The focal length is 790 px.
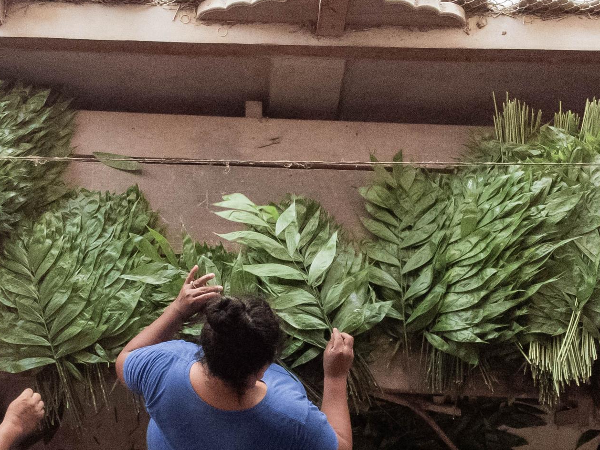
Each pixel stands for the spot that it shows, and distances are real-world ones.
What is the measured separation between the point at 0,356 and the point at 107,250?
40 centimetres

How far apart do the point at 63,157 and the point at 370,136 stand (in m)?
0.98

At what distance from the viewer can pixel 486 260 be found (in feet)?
6.84

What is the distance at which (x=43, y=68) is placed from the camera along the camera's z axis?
2.56 m

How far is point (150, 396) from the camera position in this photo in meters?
1.73

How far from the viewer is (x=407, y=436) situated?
8.74ft

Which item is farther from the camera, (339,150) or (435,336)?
(339,150)

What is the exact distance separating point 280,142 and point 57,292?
90 cm

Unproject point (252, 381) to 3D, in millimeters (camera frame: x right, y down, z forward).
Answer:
(-96, 314, 1564)

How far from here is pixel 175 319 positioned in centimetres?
191

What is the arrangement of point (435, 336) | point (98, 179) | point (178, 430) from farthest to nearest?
point (98, 179) > point (435, 336) > point (178, 430)

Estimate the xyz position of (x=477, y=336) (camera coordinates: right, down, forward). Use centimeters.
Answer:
(45, 29, 202)

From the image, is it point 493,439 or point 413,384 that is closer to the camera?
point 413,384

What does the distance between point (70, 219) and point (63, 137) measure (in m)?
0.37

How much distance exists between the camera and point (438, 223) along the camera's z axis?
223 cm

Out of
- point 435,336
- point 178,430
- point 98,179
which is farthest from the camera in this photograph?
point 98,179

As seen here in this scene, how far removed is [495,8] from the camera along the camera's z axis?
2.46 meters

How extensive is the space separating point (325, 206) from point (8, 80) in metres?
1.13

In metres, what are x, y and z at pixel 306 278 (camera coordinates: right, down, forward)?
(0.02, 0.14, 2.10)

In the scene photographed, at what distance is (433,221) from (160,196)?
836 millimetres

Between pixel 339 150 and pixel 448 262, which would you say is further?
pixel 339 150

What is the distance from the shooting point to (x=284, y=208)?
226 centimetres

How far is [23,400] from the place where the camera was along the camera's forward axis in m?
1.91
